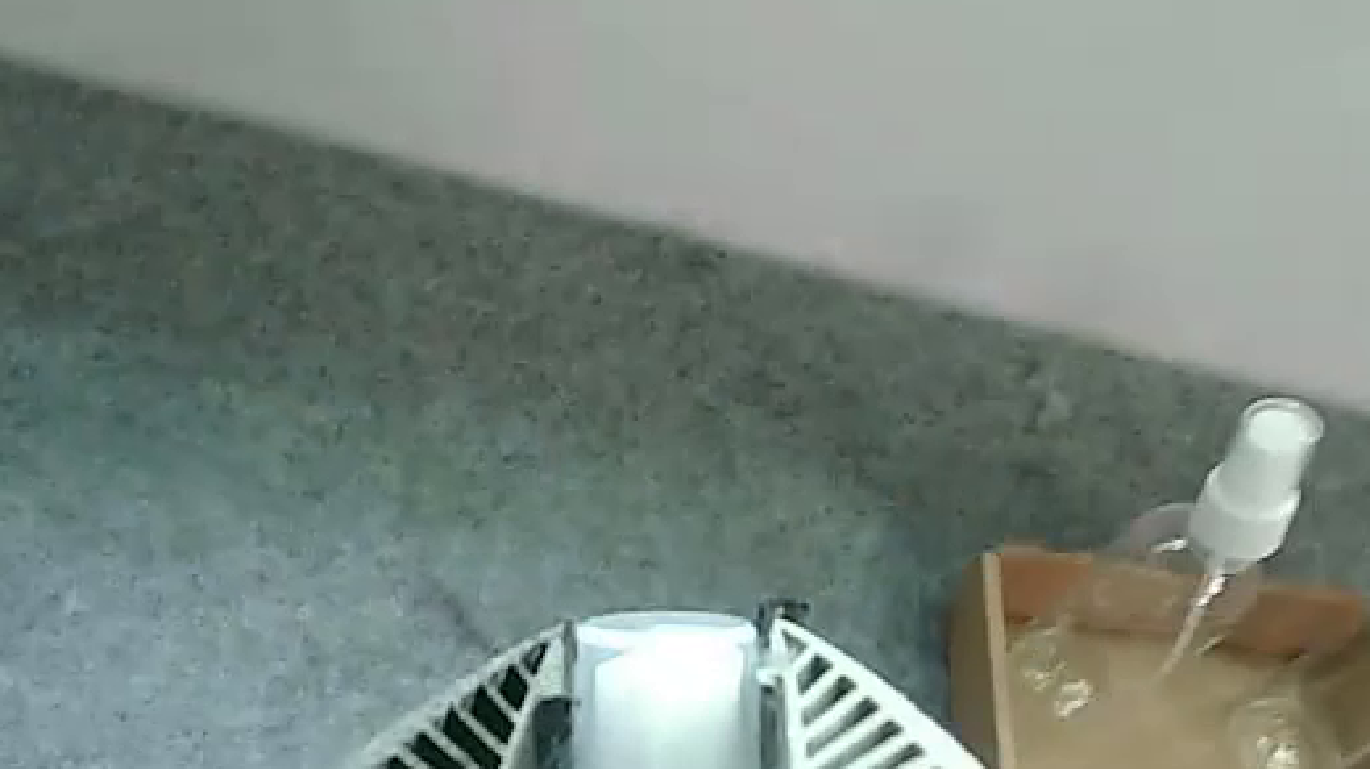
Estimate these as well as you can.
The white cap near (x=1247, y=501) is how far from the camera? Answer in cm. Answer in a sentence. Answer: The range from the camera to the white cap near (x=1247, y=501) is 31.6 centimeters.
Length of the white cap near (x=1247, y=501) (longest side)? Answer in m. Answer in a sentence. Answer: In real life, the white cap near (x=1247, y=501) is about 0.045 meters long.
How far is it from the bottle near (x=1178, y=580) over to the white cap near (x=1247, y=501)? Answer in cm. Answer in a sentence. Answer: As the crow flies, the bottle near (x=1178, y=580) to the white cap near (x=1247, y=501) is 3.4 centimeters.
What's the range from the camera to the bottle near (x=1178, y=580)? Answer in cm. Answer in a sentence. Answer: The camera sees the bottle near (x=1178, y=580) at a depth of 34.0 centimeters.
